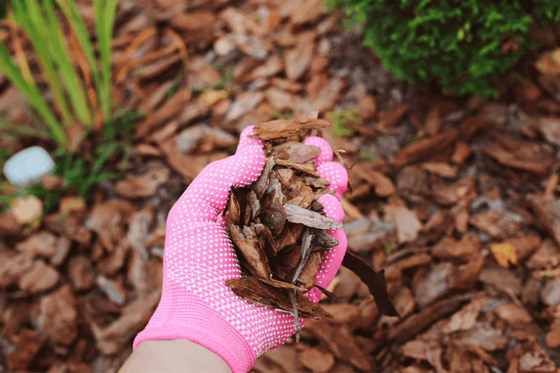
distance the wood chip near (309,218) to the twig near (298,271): 3.6cm.
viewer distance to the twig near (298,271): 24.9cm.
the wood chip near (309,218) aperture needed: 1.0cm.
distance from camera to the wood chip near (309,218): 24.5cm.
